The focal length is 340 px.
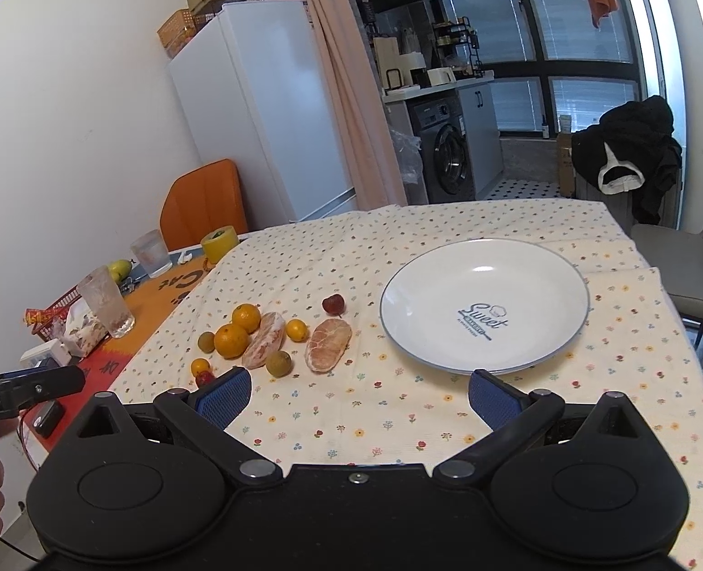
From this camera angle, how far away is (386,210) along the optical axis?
2.118ft

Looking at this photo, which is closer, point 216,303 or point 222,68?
point 216,303

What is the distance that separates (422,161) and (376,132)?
0.455m

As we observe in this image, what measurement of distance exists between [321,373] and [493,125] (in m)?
2.678

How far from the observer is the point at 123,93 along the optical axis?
103.6 cm

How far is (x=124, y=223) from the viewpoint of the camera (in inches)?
46.50

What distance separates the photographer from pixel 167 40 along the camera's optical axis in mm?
1031

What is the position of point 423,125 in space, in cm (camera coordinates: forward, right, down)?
(164.0, 37.8, -85.5)

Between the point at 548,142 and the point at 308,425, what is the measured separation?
274.2cm

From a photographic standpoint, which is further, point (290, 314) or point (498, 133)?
point (498, 133)

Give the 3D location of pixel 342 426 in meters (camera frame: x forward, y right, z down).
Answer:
(0.271, -0.008, 0.119)

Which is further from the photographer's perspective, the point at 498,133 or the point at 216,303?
the point at 498,133

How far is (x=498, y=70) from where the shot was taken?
7.130ft

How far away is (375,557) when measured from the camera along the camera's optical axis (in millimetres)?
37

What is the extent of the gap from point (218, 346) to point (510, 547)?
0.391 m

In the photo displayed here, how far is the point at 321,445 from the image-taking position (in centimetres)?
26.1

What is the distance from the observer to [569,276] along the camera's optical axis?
29.5 cm
